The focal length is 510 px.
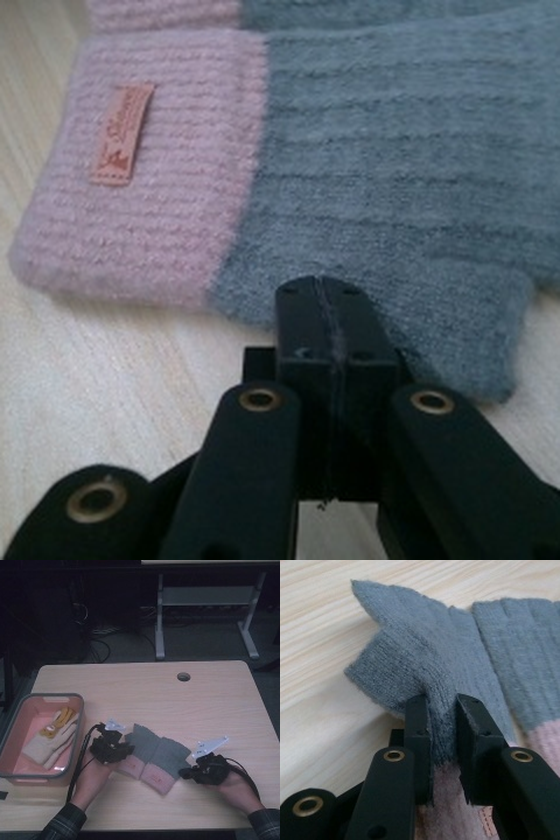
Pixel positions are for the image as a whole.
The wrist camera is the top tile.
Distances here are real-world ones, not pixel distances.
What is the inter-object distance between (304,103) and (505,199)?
0.183 ft

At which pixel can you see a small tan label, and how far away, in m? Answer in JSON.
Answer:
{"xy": [125, 132], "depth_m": 0.135}

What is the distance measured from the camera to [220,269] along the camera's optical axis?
11.7cm

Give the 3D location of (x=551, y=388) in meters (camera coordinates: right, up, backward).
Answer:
(0.056, -0.022, -0.106)

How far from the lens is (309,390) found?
0.07 meters

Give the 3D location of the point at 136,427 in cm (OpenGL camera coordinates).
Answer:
(-3.2, -3.3, -11.3)

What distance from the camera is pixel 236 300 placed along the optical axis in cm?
10.6

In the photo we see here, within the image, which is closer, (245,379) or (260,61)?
(245,379)

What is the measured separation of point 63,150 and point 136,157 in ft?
0.08

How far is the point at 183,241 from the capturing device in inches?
4.73

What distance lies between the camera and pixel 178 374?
0.12 meters

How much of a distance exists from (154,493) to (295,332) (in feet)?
0.11

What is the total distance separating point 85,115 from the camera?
142mm

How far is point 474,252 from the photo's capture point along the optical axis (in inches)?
4.30

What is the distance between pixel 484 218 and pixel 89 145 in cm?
10.2

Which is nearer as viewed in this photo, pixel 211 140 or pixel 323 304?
pixel 323 304

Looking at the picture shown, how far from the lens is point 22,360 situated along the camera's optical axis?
0.407 ft

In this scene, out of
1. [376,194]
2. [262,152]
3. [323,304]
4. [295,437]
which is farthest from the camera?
[262,152]
